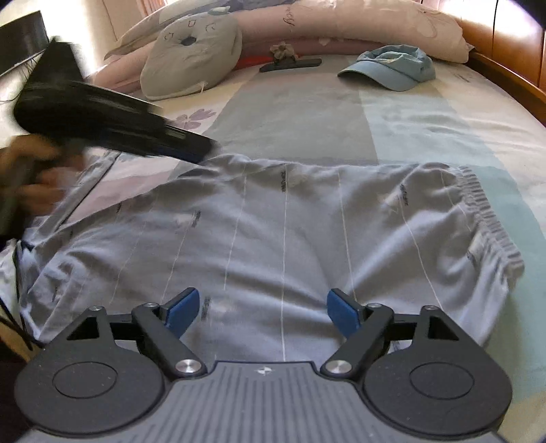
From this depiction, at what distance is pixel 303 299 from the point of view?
15.6 centimetres

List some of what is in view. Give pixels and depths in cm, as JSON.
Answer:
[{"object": "bed", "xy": [293, 112], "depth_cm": 34.3}, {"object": "pale grey-blue garment", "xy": [290, 232], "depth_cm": 19.3}, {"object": "grey cushion", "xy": [191, 51], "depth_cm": 52.5}, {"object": "light blue cap", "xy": [392, 68], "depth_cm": 37.7}]

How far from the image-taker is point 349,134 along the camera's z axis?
279mm

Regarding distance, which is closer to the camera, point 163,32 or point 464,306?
point 464,306

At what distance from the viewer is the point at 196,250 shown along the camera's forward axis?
19.8cm

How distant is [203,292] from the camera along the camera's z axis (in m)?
0.173

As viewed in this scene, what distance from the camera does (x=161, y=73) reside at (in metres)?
0.550

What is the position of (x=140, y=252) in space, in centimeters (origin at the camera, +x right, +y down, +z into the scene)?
(-11.3, 1.5, 21.0)

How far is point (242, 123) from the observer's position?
34.9cm

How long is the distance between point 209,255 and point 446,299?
17.3cm

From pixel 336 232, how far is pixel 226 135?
0.230m

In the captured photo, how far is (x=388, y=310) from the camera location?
86 millimetres

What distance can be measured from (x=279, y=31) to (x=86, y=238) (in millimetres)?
727

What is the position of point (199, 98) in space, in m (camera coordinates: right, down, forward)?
(-0.149, -0.308, 0.501)

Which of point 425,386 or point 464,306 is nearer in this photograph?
point 425,386

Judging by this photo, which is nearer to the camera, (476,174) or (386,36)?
(476,174)

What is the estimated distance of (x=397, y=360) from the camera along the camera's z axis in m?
0.056

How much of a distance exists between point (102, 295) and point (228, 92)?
46.8 cm
